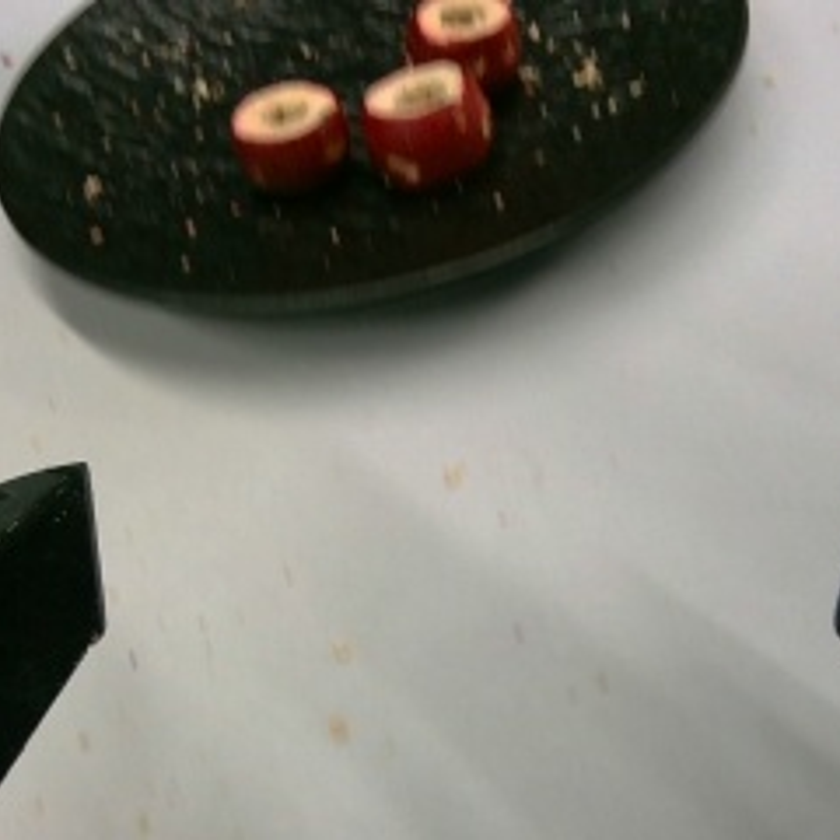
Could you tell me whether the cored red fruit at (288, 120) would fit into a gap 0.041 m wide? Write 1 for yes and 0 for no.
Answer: 1
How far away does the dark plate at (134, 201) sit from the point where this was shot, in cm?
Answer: 20 cm
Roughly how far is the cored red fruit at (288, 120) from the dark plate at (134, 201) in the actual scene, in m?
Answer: 0.05 m
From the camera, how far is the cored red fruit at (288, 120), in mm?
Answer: 187 mm
